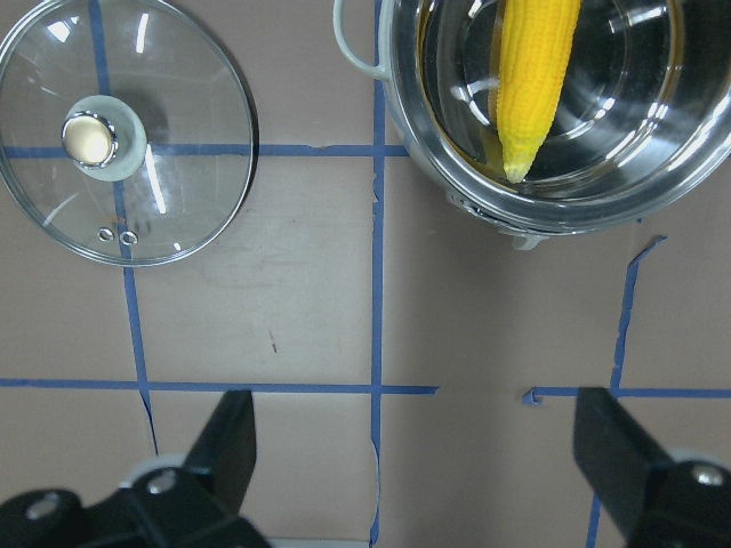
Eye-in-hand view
Could you estimate how far the pot at (548, 223) is from the camera? Roughly is fine. Answer: 14 inches
Give the 3D distance separating the corn at (531, 69) and the lid at (173, 194). Roughly is fine. Answer: 13 inches
Is the corn at (531, 69) farther from the camera than the lid at (173, 194), or is it the other way around? Answer: the lid
Does the camera see point (275, 349) at a greater distance than point (612, 102)? Return a boolean. Answer: true
Checking: how far is point (161, 391) from the pot at (548, 223)? Roughly is fine. Answer: 16 inches
i need the depth for point (562, 333)
Roughly is fine. Answer: 20 inches
